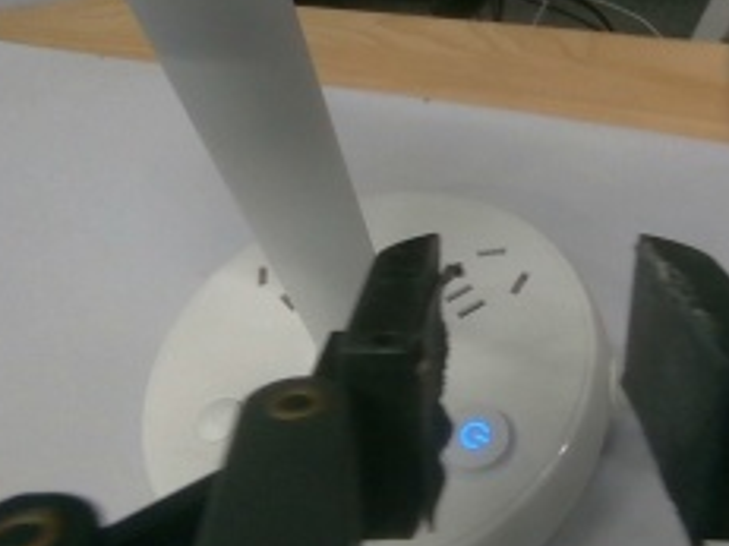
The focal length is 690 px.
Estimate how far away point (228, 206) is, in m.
0.27
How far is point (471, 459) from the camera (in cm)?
14.5
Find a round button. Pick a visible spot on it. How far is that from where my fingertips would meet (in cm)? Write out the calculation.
Where the fingertips would meet: at (523, 298), depth ≈ 11.2 cm
Round button: at (481, 430), depth ≈ 14.9 cm
Forward = object depth - fingertip depth = 14.9 - 11.2 = 3.7 cm
Right of the fingertips ≈ -0.6 cm
Down from the fingertips ≈ 3.1 cm
Distance = √(forward² + right² + down²) = √(3.7² + (-0.6)² + 3.1²) = 4.9 cm
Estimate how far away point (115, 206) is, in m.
0.28
